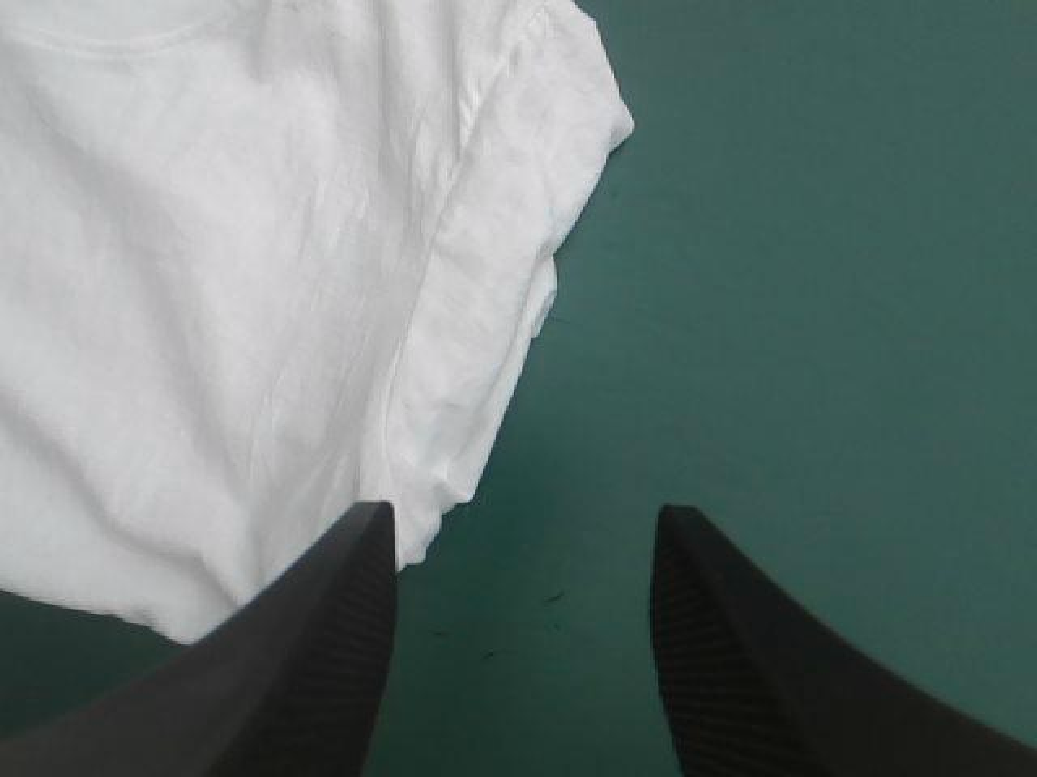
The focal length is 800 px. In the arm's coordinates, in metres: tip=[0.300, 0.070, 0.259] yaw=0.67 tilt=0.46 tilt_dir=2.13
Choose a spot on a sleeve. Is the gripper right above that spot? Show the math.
Sleeve: pixel (548, 120)
Going straight down, the gripper lands at: (491, 483)
Error right in the image ≈ 0.017 m
Error up in the image ≈ 0.131 m
Image right, in the arm's axes = (cos(yaw), sin(yaw)) = (cos(0.67), sin(0.67)) = (0.784, 0.621)
Image up, in the arm's axes = (-sin(yaw), cos(yaw)) = (-0.621, 0.784)
Move = error right · image right + error up · image up = 0.017 · (0.784, 0.621) + 0.131 · (-0.621, 0.784) = (-0.068, 0.113) m
Goal = tip + move = (0.300, 0.070) + (-0.068, 0.113) = (0.232, 0.183) m
Length of the move = √((-0.068)² + 0.113²) = 0.132 m
Lined up (within 0.02 m)? 0.132 ≥ 0.02, so no
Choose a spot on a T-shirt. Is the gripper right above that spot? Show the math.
T-shirt: pixel (285, 214)
Going straight down, the gripper lands at: (491, 483)
Error right in the image ≈ -0.079 m
Error up in the image ≈ 0.098 m
Image right, in the arm's axes = (cos(yaw), sin(yaw)) = (cos(0.67), sin(0.67)) = (0.784, 0.621)
Image up, in the arm's axes = (-sin(yaw), cos(yaw)) = (-0.621, 0.784)
Move = error right · image right + error up · image up = -0.079 · (0.784, 0.621) + 0.098 · (-0.621, 0.784) = (-0.123, 0.028) m
Goal = tip + move = (0.300, 0.070) + (-0.123, 0.028) = (0.177, 0.098) m
Length of the move = √((-0.123)² + 0.028²) = 0.126 m
Lined up (within 0.02 m)? 0.126 ≥ 0.02, so no
